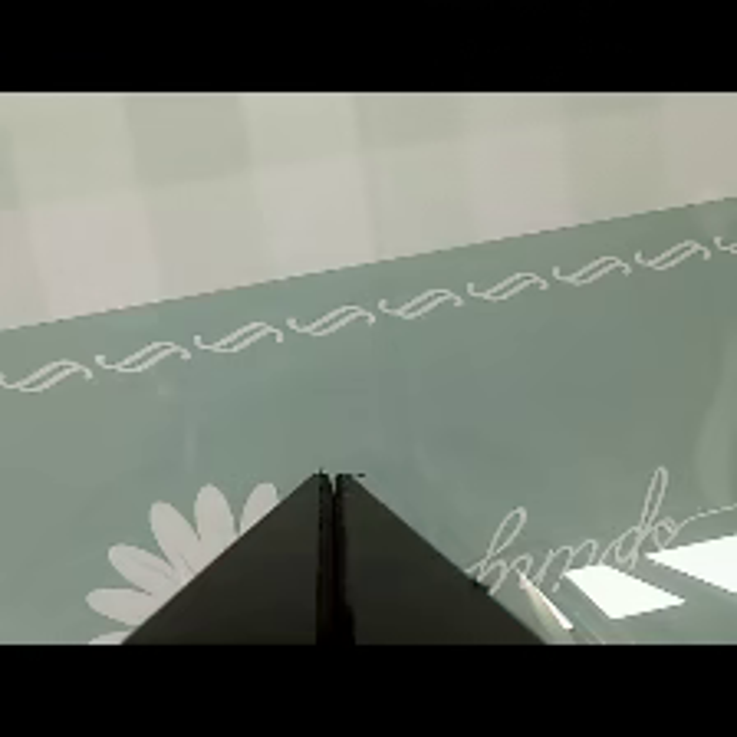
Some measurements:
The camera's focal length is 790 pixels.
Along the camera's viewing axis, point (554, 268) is 305 millimetres out.
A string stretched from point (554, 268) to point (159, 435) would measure 163 millimetres.
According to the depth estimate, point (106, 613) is 303 millimetres from the camera.
